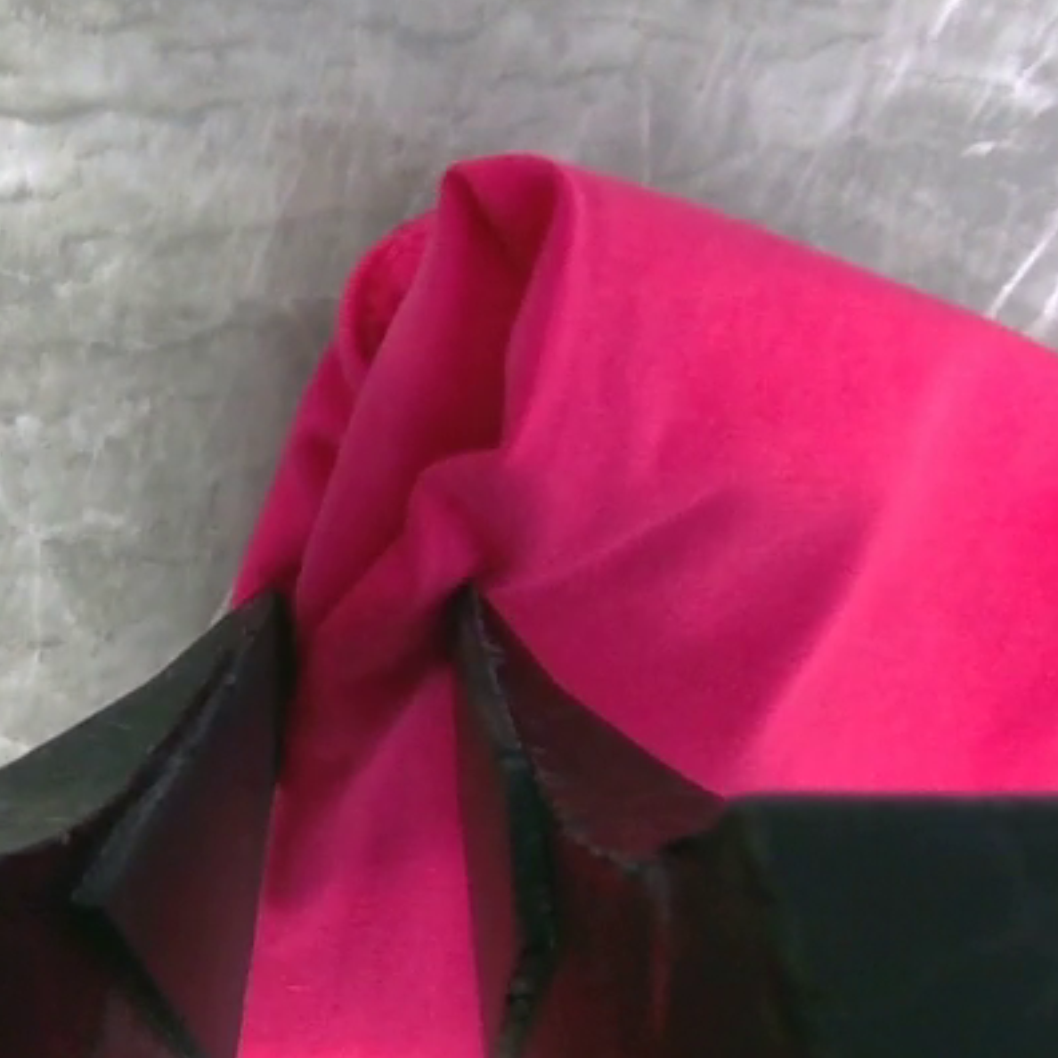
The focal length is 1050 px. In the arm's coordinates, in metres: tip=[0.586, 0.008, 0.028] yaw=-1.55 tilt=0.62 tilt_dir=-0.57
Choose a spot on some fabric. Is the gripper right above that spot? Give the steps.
Fabric: pixel (818, 530)
Where the gripper would land: (365, 616)
Error right in the picture ~ 0.072 m
Error up in the picture ~ 0.006 m
Picture right, in the arm's axes = (cos(yaw), sin(yaw)) = (cos(-1.55), sin(-1.55)) = (0.021, -1.000)
Picture up, in the arm's axes = (-sin(yaw), cos(yaw)) = (1.000, 0.021)
Move = error right * picture right + error up * picture up = 0.072 * (0.021, -1.000) + 0.006 * (1.000, 0.021) = (0.008, -0.072) m
New position = tip + move = (0.586, 0.008) + (0.008, -0.072) = (0.594, -0.064) m
Length of the move = sqrt(0.008**2 + (-0.072)**2) = 0.072 m
Lined up (within 0.02 m)? 0.072 >= 0.02, so no
